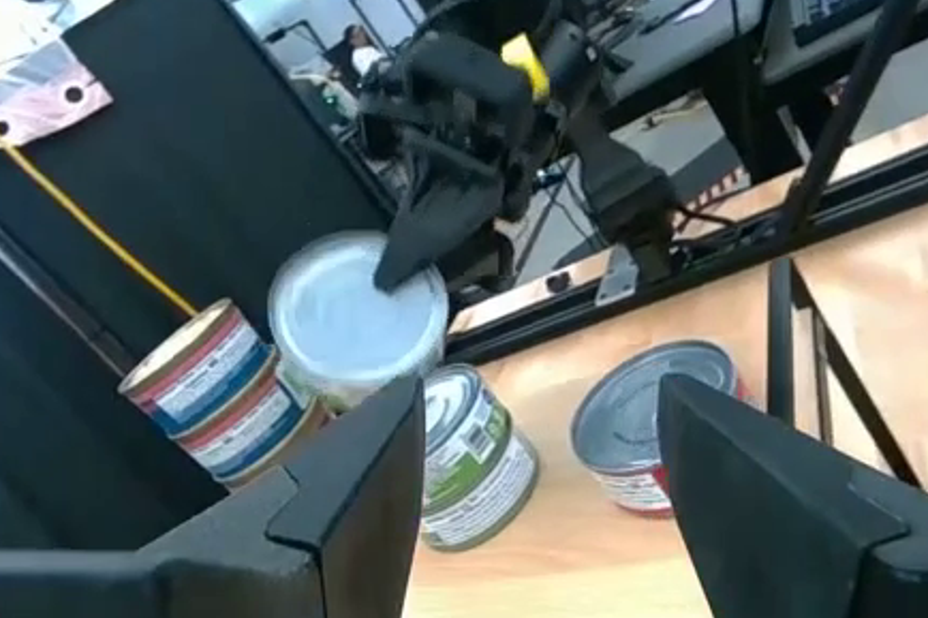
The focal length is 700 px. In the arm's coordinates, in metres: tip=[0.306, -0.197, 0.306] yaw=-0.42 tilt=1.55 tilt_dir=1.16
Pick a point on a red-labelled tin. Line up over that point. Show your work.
Red-labelled tin: pixel (614, 430)
Going straight down, the gripper lands: below the picture
Offset right in the picture ≈ -0.015 m
Offset up in the picture ≈ 0.199 m
Picture right, in the arm's axes = (cos(yaw), sin(yaw)) = (cos(-0.42), sin(-0.42)) = (0.913, -0.408)
Picture up, in the arm's axes = (-sin(yaw), cos(yaw)) = (0.408, 0.913)
Move = offset right · picture right + offset up · picture up = -0.015 · (0.913, -0.408) + 0.199 · (0.408, 0.913) = (0.067, 0.188) m
Goal = tip + move = (0.306, -0.197) + (0.067, 0.188) = (0.373, -0.009) m
Distance to move = √(0.067² + 0.188²) = 0.200 m
Lined up before moving (within 0.02 m)? 0.200 ≥ 0.02, so no
